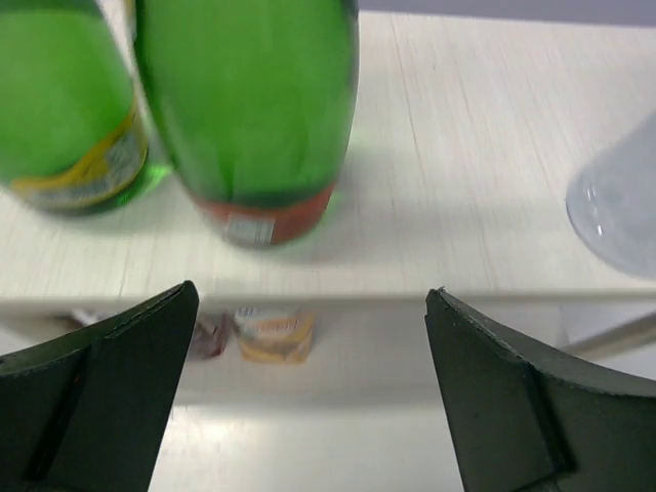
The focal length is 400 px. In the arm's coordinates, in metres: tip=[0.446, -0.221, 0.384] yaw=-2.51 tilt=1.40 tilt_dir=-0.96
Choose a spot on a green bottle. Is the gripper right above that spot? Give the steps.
Green bottle: pixel (74, 146)
Going straight down, the gripper lands at: (283, 418)
Error right in the picture: about -0.085 m
Error up in the picture: about 0.039 m
Picture right, in the arm's axes = (cos(yaw), sin(yaw)) = (cos(-2.51), sin(-2.51)) = (-0.807, -0.590)
Picture up, in the arm's axes = (-sin(yaw), cos(yaw)) = (0.590, -0.807)
Move = error right * picture right + error up * picture up = -0.085 * (-0.807, -0.590) + 0.039 * (0.590, -0.807) = (0.092, 0.019) m
New position = tip + move = (0.446, -0.221) + (0.092, 0.019) = (0.538, -0.202) m
Length of the move = sqrt(0.092^2 + 0.019^2) = 0.094 m
Lined up (within 0.02 m)? 0.094 >= 0.02, so no
